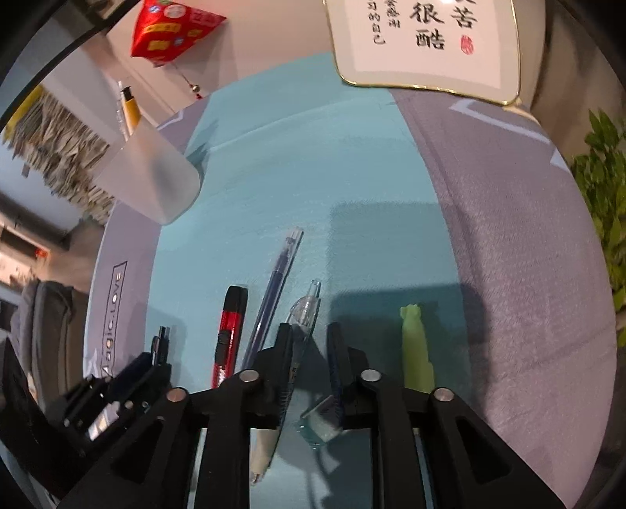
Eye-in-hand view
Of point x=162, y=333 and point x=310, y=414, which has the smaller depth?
Point x=310, y=414

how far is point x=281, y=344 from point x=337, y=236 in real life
7.8 centimetres

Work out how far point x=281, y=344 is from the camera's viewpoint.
10.1 centimetres

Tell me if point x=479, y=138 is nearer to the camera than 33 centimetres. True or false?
True

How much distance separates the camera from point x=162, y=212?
19.8 centimetres

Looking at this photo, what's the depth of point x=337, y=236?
15.0 centimetres

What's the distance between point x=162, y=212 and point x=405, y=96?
25.9 centimetres

